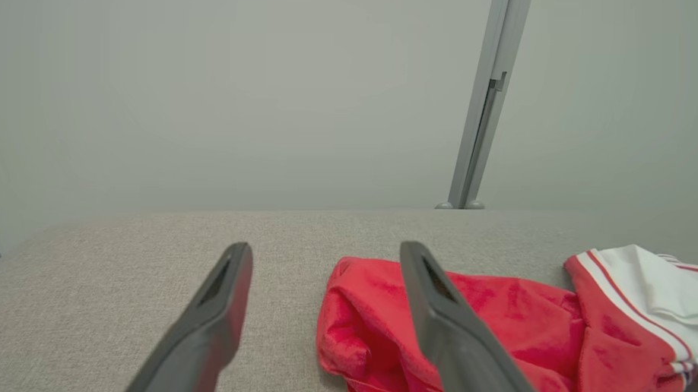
pixel (36,267) camera depth = 331 millimeters.
more distant: pixel (103,252) or the garment at (532,331) = Pixel (103,252).
front-most of pixel (558,109), pixel (171,10) = Pixel (171,10).
camera depth of pixel (404,45) = 660 millimeters.
nearest pick (pixel (598,378), pixel (398,59)) = Pixel (598,378).
the garment at (532,331) distance from pixel (598,378) = 44 millimeters.
d(pixel (398,59), pixel (171,10)) = 375 millimeters.
